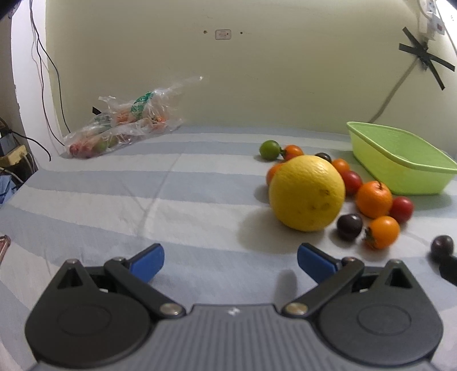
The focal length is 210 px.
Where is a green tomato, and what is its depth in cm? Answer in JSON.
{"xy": [270, 148], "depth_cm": 29.4}
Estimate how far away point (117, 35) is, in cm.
34.9
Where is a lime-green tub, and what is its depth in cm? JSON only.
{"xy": [403, 161], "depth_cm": 18.2}
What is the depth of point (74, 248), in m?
0.170
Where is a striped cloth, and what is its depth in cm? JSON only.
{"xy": [189, 189], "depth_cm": 24.9}
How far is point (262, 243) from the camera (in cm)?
17.7
